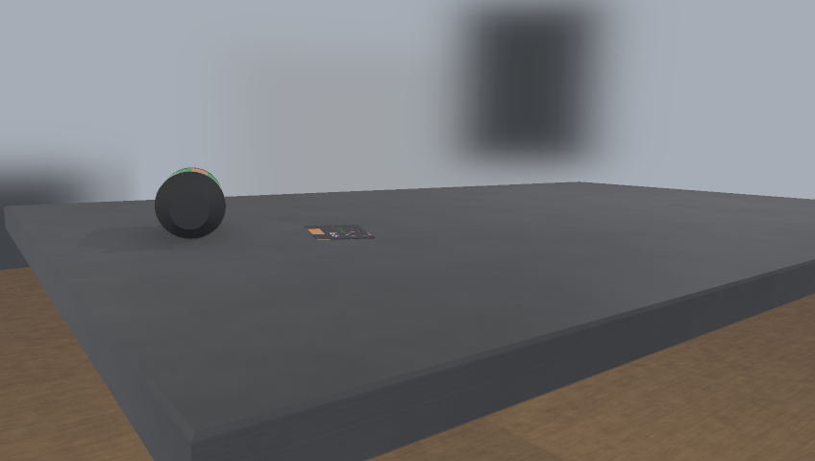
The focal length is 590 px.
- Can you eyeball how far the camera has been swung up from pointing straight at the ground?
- ~82 degrees
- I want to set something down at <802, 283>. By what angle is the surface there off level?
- ~90 degrees
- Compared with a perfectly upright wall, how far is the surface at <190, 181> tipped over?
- ~58 degrees
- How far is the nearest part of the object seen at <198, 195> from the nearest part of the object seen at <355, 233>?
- ~8.0 cm
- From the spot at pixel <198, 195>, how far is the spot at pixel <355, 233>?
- ~14.7 cm
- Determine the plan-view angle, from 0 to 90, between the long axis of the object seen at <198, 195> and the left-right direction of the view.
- ~71 degrees
